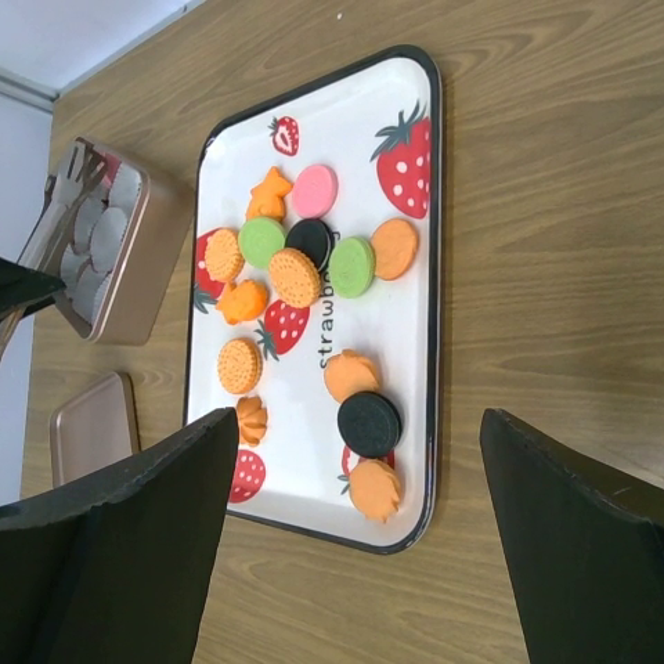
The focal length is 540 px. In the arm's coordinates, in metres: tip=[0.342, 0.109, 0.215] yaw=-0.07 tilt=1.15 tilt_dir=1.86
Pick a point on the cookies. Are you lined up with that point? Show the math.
Cookies: at (314, 277)
Where the gripper would land if lowered vertically: (576, 401)
Gap right in the image ≈ -0.179 m
Gap up in the image ≈ 0.094 m
Image right, in the arm's axes = (cos(yaw), sin(yaw)) = (cos(-0.07), sin(-0.07)) = (0.998, -0.070)
Image up, in the arm's axes = (-sin(yaw), cos(yaw)) = (0.070, 0.998)
Move = gap right × image right + gap up × image up = -0.179 × (0.998, -0.070) + 0.094 × (0.070, 0.998) = (-0.172, 0.106) m
New position = tip + move = (0.342, 0.109) + (-0.172, 0.106) = (0.170, 0.215) m
Distance to move = √((-0.172)² + 0.106²) = 0.202 m
Lined up (within 0.02 m)? 0.202 ≥ 0.02, so no
